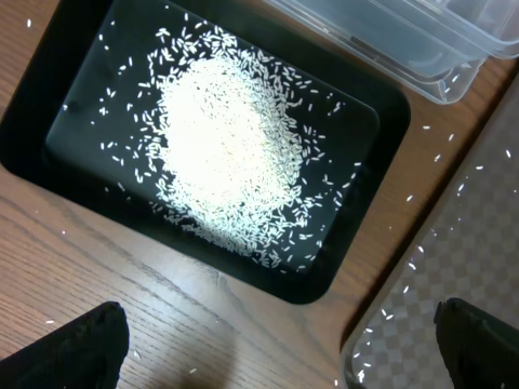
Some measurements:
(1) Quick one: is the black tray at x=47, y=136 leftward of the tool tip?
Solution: Yes
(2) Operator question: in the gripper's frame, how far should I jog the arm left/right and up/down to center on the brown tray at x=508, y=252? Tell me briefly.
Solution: Move the gripper 21.2 centimeters right and 11.6 centimeters down.
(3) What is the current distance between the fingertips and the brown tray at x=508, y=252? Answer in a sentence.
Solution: From the fingertips, the distance to the brown tray at x=508, y=252 comes to 31.0 centimeters.
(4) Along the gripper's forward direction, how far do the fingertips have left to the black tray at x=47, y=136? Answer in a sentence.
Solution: Measured along the approach axis, the fingertips are short of the black tray at x=47, y=136 by 20.7 centimeters.
